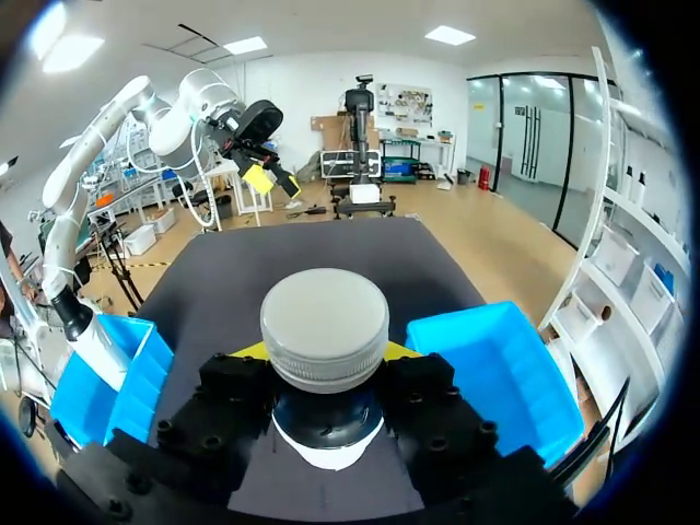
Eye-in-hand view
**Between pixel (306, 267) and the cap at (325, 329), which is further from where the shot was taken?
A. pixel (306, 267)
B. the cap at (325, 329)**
A

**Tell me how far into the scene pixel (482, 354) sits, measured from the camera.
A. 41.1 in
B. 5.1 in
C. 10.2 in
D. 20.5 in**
C

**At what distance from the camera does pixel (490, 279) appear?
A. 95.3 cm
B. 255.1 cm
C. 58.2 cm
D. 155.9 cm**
D

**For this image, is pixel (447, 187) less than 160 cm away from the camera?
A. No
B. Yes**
A

